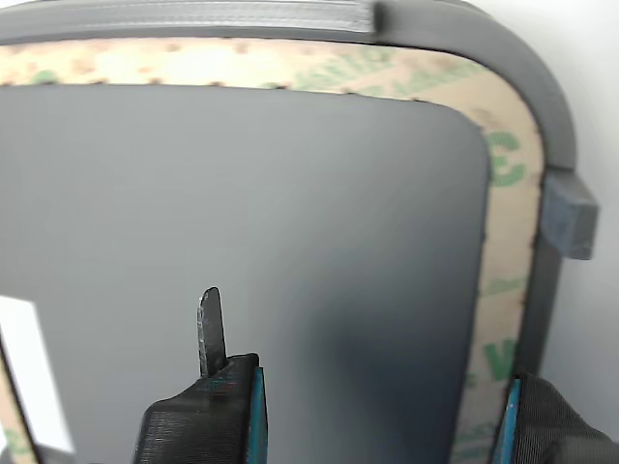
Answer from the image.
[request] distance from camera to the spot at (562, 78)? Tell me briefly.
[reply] Close to 17.4 centimetres.
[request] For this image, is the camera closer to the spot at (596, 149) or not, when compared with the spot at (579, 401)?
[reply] Yes.
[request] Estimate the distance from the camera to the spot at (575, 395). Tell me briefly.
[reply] Around 22.0 centimetres.
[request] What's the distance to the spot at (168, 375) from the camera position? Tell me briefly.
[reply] It's 18.3 centimetres away.
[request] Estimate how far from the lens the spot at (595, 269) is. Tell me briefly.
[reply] About 19.8 centimetres from the camera.
